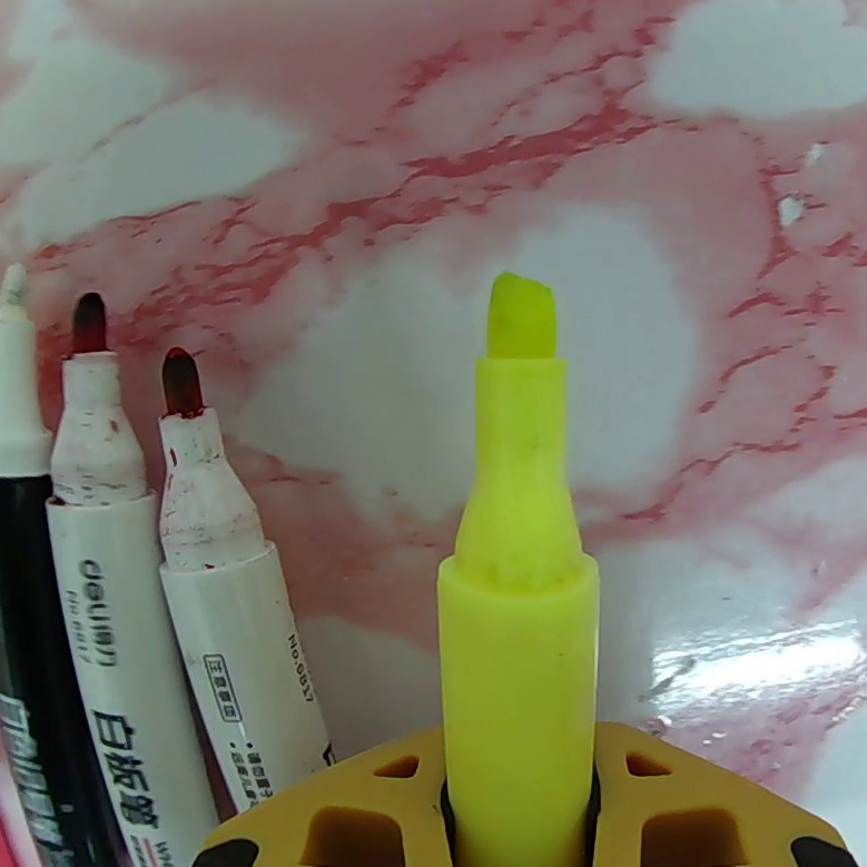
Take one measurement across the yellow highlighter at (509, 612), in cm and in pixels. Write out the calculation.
Real size ≈ 1.5 cm
Endpoints: (439, 612), (598, 612)
Apparent size = 598 - 439 = 159 px
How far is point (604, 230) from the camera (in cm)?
9.5
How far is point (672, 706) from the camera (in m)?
0.10
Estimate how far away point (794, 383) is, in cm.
9.8
